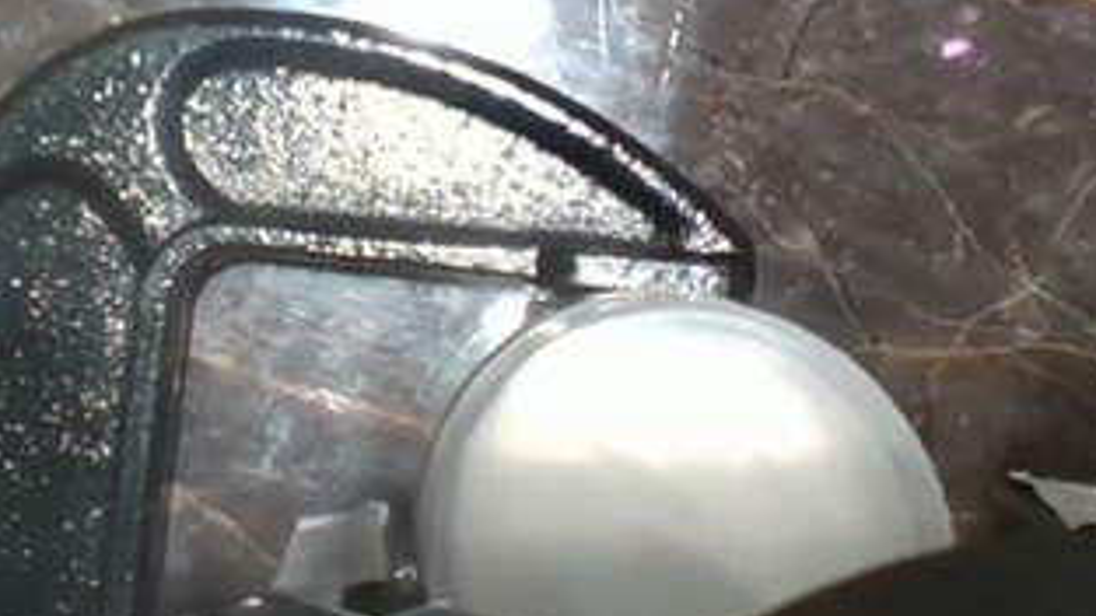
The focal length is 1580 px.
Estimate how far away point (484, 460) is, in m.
0.20
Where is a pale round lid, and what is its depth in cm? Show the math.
Pixel: (681, 474)
Edges: (424, 569), (869, 381)
Size in the image = √((869 - 424)² + (569 - 381)²) = 483 px
True size ≈ 6.2 cm
Distance = focal length · true size / size in the image = 1580 · 6.2 / 483 = 20.3 cm
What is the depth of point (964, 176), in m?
0.28
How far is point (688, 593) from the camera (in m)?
0.20
